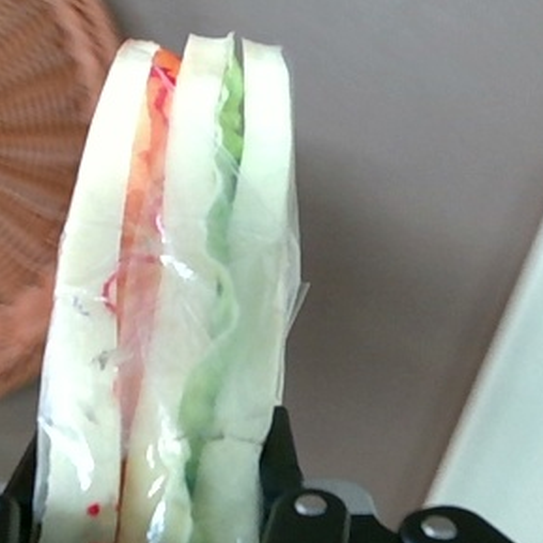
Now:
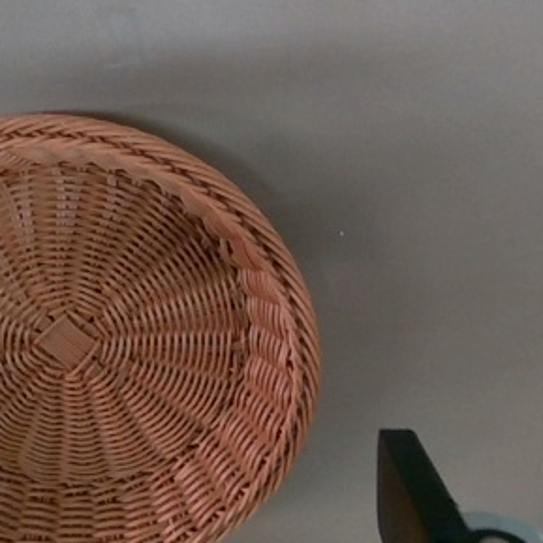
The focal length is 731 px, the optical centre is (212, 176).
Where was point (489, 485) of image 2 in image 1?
hidden
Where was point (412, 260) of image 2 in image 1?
hidden
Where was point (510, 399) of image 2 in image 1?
[339, 417]
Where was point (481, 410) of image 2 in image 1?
[303, 416]
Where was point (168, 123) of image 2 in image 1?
out of view
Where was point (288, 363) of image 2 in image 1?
hidden
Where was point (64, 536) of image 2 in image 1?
out of view
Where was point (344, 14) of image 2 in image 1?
out of view
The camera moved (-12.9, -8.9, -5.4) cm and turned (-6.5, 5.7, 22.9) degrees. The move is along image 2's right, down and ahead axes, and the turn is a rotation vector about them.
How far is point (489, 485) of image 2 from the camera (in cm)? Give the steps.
Match in image 1: hidden, so can't triangulate
Depth ≈ 49.9 cm
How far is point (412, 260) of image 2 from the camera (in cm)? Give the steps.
Match in image 1: hidden, so can't triangulate
Depth ≈ 45.6 cm
